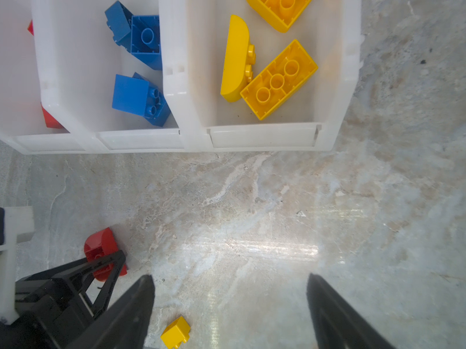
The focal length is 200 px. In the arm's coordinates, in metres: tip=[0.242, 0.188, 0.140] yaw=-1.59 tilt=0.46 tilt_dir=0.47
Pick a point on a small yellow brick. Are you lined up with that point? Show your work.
Small yellow brick: at (174, 336)
Going straight down, the gripper lands at: (262, 215)
Error right in the image: about -0.105 m
Error up in the image: about -0.146 m
Image right, in the arm's axes = (cos(yaw), sin(yaw)) = (cos(-1.59), sin(-1.59)) = (-0.019, -1.000)
Image up, in the arm's axes = (-sin(yaw), cos(yaw)) = (1.000, -0.019)
Move = error right * image right + error up * image up = -0.105 * (-0.019, -1.000) + (-0.146) * (1.000, -0.019) = (-0.144, 0.108) m
New position = tip + move = (0.242, 0.188) + (-0.144, 0.108) = (0.098, 0.296) m
Distance to move = sqrt((-0.144)^2 + 0.108^2) = 0.180 m
Lined up (within 0.02 m)? 0.180 >= 0.02, so no
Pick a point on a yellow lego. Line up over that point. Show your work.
Yellow lego: at (240, 50)
Going straight down, the gripper lands at: (262, 215)
Error right in the image: about -0.017 m
Error up in the image: about 0.149 m
Image right, in the arm's axes = (cos(yaw), sin(yaw)) = (cos(-1.59), sin(-1.59)) = (-0.019, -1.000)
Image up, in the arm's axes = (-sin(yaw), cos(yaw)) = (1.000, -0.019)
Move = error right * image right + error up * image up = -0.017 * (-0.019, -1.000) + 0.149 * (1.000, -0.019) = (0.149, 0.014) m
New position = tip + move = (0.242, 0.188) + (0.149, 0.014) = (0.391, 0.202) m
Distance to move = sqrt(0.149^2 + 0.014^2) = 0.150 m
Lined up before the move (within 0.02 m)? 0.150 >= 0.02, so no
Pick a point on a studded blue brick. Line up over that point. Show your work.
Studded blue brick: at (139, 98)
Going straight down, the gripper lands at: (262, 215)
Error right in the image: about -0.118 m
Error up in the image: about 0.115 m
Image right, in the arm's axes = (cos(yaw), sin(yaw)) = (cos(-1.59), sin(-1.59)) = (-0.019, -1.000)
Image up, in the arm's axes = (-sin(yaw), cos(yaw)) = (1.000, -0.019)
Move = error right * image right + error up * image up = -0.118 * (-0.019, -1.000) + 0.115 * (1.000, -0.019) = (0.117, 0.116) m
New position = tip + move = (0.242, 0.188) + (0.117, 0.116) = (0.359, 0.304) m
Distance to move = sqrt(0.117^2 + 0.116^2) = 0.165 m
Lined up before the move (within 0.02 m)? 0.165 >= 0.02, so no
